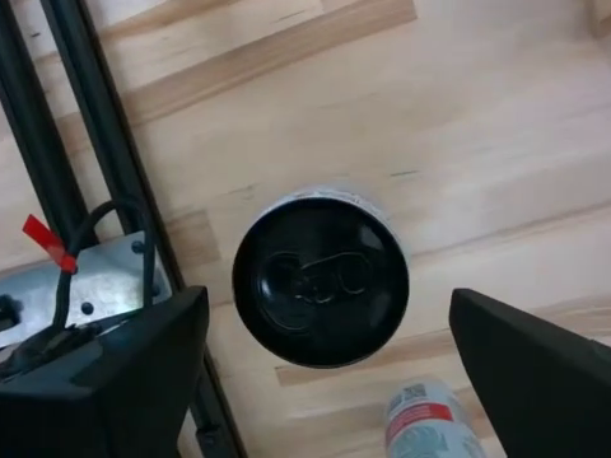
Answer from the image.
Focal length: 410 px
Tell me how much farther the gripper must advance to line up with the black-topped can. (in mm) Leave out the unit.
18

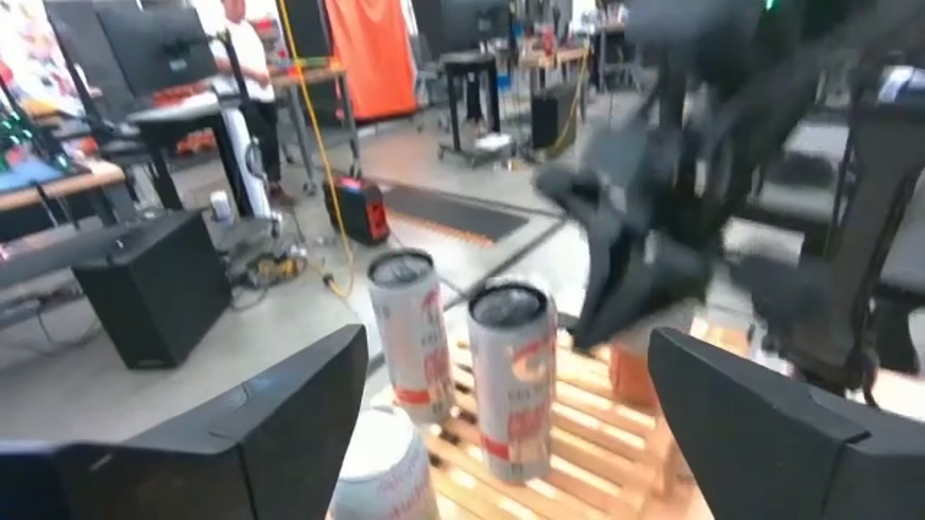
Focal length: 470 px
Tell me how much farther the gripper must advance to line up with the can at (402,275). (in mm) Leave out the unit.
246

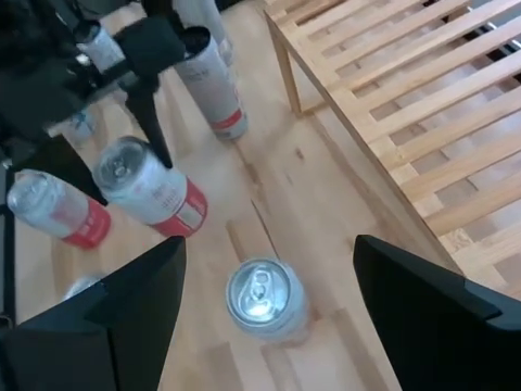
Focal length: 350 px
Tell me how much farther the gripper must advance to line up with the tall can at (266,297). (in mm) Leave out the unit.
136

